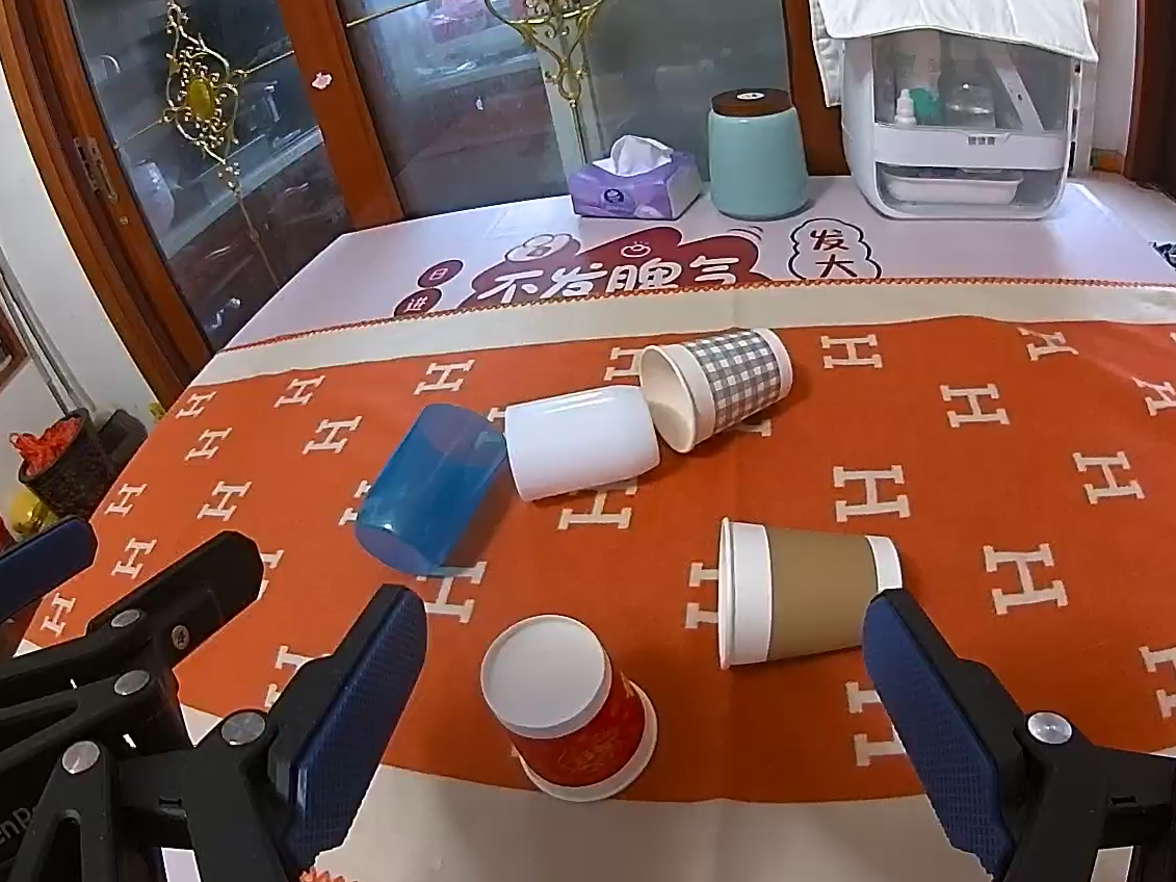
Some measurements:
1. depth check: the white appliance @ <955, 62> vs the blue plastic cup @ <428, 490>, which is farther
the white appliance
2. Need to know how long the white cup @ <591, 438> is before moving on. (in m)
approximately 0.092 m
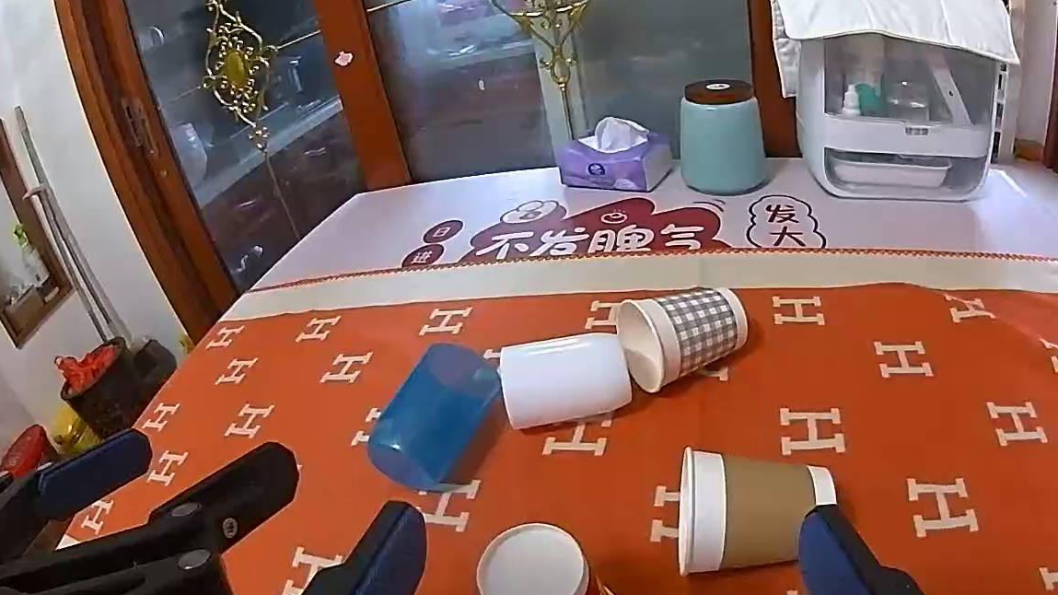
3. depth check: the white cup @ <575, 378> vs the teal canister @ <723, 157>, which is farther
the teal canister
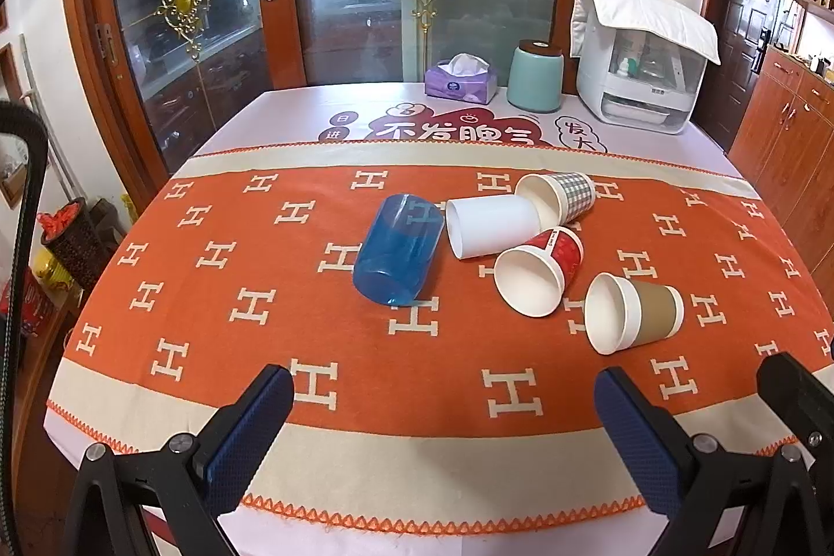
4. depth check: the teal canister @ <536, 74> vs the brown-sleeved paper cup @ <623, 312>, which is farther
the teal canister
